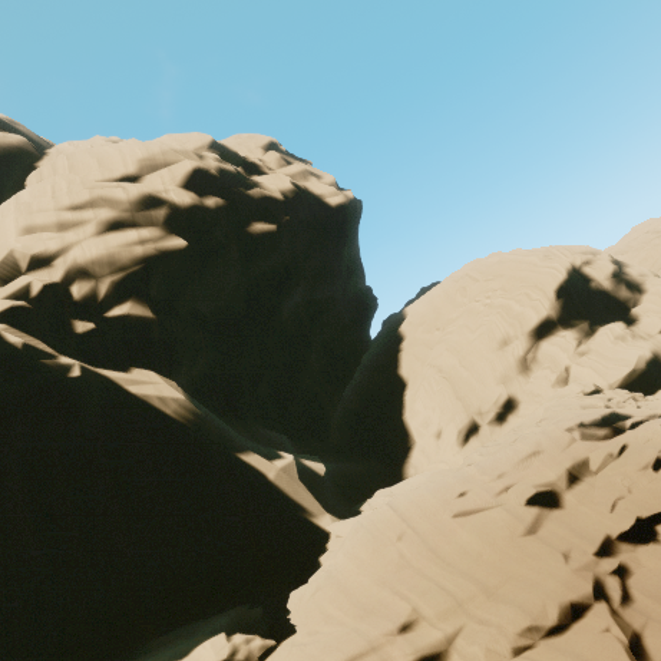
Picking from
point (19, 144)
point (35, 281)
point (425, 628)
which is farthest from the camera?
point (19, 144)

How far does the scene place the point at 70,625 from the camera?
14.7 metres

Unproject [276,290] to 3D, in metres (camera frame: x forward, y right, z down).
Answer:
(29.70, -3.37, -2.66)

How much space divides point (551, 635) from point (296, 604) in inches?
222

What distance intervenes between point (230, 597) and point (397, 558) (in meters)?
6.60

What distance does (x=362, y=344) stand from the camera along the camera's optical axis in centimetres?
3578

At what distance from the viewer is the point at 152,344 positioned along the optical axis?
71.0ft

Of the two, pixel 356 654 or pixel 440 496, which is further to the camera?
pixel 440 496

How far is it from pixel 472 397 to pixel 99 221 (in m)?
20.6

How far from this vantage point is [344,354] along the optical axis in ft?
113

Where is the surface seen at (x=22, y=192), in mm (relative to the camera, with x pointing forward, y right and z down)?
(27861, -17652, -8075)

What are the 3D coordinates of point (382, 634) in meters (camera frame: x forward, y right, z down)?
(9.55, 1.07, 5.98)

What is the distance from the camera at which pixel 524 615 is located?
955 cm

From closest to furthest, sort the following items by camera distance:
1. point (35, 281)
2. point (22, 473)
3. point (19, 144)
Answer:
point (22, 473), point (35, 281), point (19, 144)

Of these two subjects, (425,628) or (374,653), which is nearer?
(374,653)

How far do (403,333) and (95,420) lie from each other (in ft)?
56.9

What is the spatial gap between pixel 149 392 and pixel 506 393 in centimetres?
1549

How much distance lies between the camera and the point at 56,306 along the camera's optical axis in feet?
68.0

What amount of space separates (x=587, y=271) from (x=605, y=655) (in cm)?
2300

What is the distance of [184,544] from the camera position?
649 inches

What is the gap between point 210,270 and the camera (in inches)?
1048

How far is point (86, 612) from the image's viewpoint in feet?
49.0

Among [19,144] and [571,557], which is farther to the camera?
[19,144]
